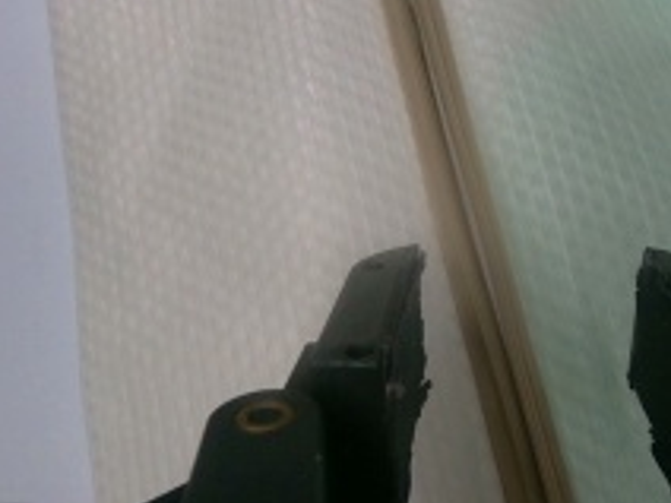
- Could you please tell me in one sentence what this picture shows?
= A black gripper is held open over pale, textured material with a long tan strip running across it.
- What's the range from the camera to the surface at <482, 42>, in mm? Leave out the unit.
= 156
- Measure the surface at <482, 197> to the point @ <473, 260>, straight line. Answer in mm. Leave out the unit.
= 16
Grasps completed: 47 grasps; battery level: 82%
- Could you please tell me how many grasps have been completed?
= 47 grasps
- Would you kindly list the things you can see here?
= Black gripper jaws, whitish textured material, greenish textured material, tan strip
- By how much does the camera's distance to the surface at <163, 39> exceed its distance to the point @ <473, 260>, in mm? Leave out the unit.
= 34
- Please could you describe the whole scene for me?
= Two dark gripper jaws reach in from the bottom and right, with a gap between them. Behind them is pale, textured material, whitish on one side and greenish on the other, divided by a slanting tan strip with a dark line along it. A plain, pale bluish area runs down the left edge.
